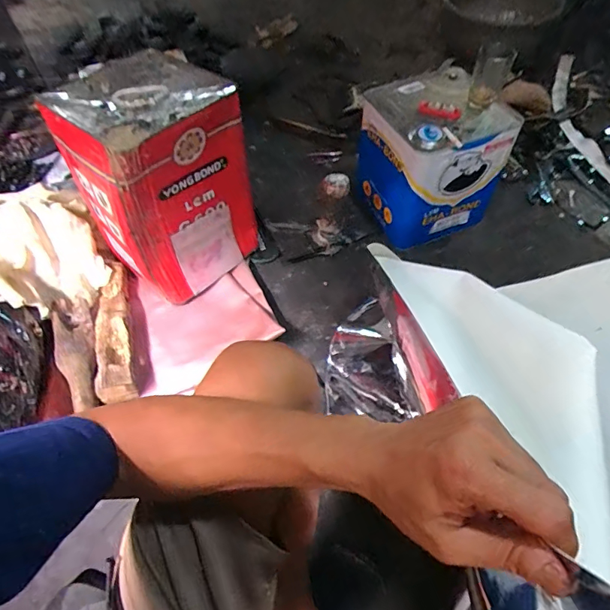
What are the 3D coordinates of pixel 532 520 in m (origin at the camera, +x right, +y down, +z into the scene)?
(0.109, 0.103, 0.208)

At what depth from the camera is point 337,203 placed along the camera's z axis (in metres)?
0.95

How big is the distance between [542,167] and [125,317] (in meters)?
1.05

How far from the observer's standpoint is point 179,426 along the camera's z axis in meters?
0.33

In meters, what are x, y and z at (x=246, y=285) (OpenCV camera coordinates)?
(-0.124, -0.042, 0.912)

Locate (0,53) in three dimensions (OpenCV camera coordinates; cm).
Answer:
(-102.9, -84.9, 146.9)

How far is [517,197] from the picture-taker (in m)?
1.05

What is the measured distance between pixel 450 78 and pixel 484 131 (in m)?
0.17

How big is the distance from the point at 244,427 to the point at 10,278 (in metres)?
0.69

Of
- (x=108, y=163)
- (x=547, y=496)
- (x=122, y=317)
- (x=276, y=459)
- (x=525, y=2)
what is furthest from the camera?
(x=525, y=2)

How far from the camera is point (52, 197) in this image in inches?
35.89

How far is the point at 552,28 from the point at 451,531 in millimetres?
1820

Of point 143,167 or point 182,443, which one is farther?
point 143,167

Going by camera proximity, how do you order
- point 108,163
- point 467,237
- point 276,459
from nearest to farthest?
point 276,459
point 108,163
point 467,237

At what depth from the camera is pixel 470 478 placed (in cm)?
21.8

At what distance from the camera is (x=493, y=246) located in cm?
98.4

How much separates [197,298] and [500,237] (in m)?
0.69

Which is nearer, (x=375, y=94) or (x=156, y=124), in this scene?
(x=156, y=124)

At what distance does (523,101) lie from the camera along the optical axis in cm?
123.2

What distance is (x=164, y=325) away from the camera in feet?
2.70

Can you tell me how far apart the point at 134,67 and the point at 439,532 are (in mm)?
840

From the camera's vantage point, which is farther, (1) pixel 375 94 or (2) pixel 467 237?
(2) pixel 467 237

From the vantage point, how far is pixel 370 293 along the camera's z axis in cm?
89.8
